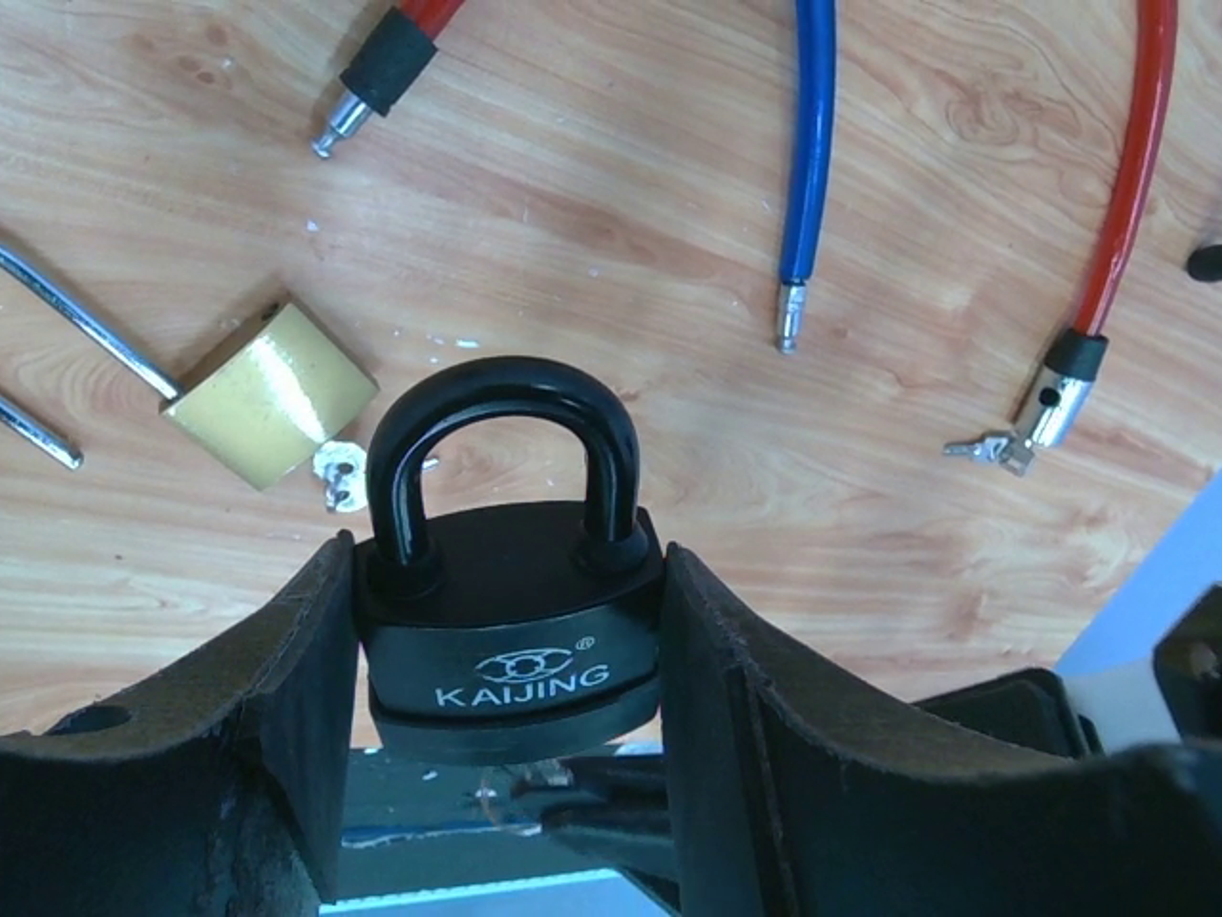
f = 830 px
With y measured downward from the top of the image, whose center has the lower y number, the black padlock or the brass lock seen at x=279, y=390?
the brass lock
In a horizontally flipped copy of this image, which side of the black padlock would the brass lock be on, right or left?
right
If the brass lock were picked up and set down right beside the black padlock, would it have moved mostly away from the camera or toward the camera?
toward the camera
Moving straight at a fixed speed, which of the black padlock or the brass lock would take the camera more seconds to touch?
the brass lock
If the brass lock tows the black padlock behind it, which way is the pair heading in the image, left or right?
left
